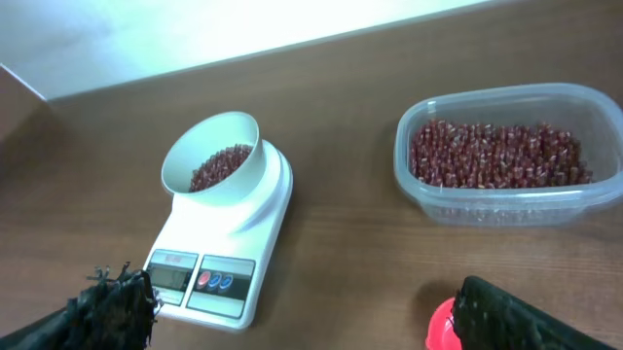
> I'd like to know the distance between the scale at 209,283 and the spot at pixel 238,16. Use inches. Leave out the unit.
20.0
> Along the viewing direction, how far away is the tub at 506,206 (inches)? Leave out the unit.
8.8
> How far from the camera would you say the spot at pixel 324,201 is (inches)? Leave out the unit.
14.2
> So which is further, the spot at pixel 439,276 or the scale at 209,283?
scale at 209,283
